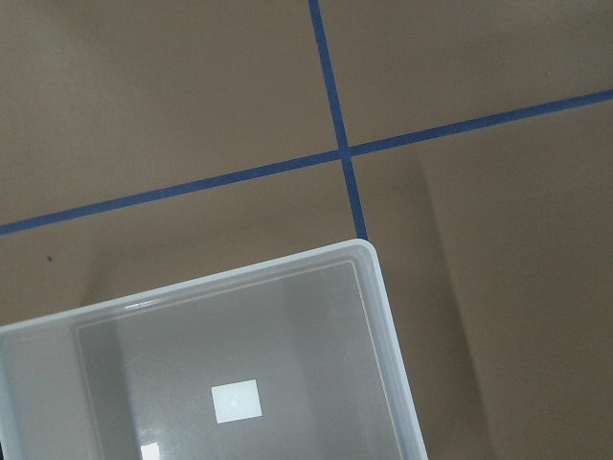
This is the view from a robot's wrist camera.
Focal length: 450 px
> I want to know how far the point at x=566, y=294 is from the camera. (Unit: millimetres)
418 millimetres
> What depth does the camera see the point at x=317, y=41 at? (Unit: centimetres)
46.0 centimetres
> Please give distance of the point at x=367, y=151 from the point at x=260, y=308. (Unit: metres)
0.189 metres
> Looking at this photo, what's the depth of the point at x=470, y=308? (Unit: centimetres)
42.4 centimetres
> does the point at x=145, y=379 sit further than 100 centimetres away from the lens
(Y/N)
N
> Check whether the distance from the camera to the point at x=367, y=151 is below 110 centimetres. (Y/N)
Y
